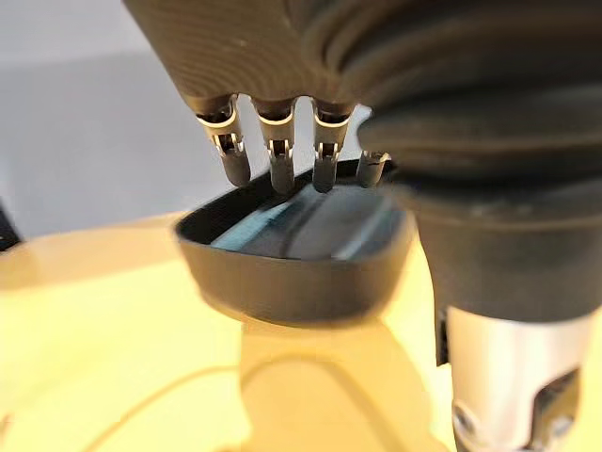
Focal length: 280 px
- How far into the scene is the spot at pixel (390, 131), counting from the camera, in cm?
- Roughly 6.0 cm
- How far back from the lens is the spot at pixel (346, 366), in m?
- Roughly 0.148 m
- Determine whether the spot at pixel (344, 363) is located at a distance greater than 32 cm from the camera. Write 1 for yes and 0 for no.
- 0
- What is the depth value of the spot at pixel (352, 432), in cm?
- Roughly 11.7 cm
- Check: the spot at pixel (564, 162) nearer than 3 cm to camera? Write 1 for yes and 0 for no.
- 0
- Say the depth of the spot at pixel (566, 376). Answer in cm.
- Roughly 6.0 cm
